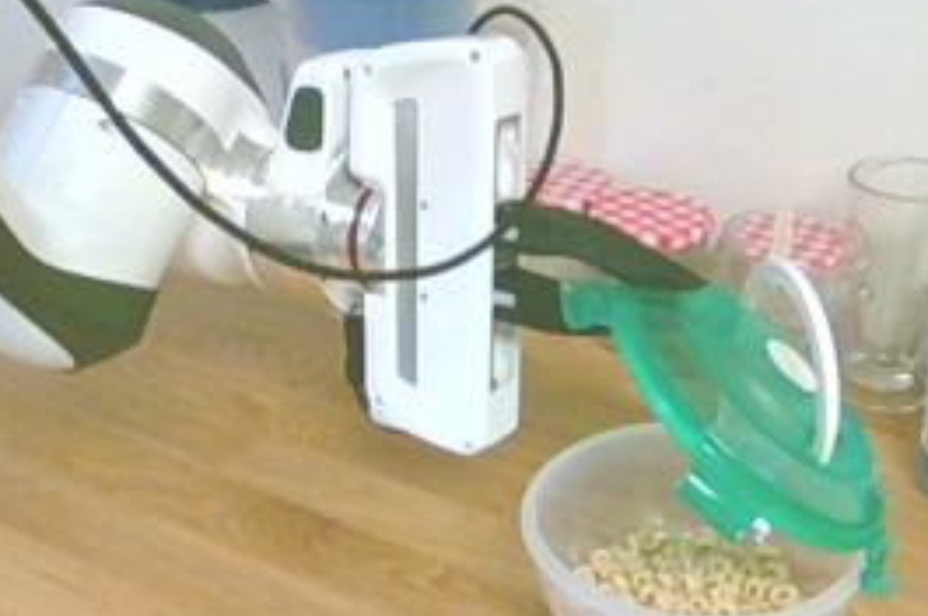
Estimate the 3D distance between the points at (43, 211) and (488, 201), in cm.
19.5
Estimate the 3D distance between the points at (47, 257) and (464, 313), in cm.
18.9
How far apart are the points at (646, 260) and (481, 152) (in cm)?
9.0
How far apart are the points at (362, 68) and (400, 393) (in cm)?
16.1
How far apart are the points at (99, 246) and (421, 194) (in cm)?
14.8
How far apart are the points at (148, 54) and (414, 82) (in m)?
0.121
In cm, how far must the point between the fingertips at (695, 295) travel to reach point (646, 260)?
2.6
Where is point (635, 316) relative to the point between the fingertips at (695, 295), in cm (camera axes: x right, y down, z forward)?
-2.5, 0.9, 0.7
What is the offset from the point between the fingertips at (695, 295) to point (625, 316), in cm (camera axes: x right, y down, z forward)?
-3.0, 0.9, 1.0
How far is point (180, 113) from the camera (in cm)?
61.7
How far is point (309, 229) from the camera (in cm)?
64.5
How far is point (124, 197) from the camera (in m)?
0.603
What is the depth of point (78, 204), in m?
0.594
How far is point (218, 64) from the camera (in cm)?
63.2
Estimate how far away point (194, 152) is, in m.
0.627
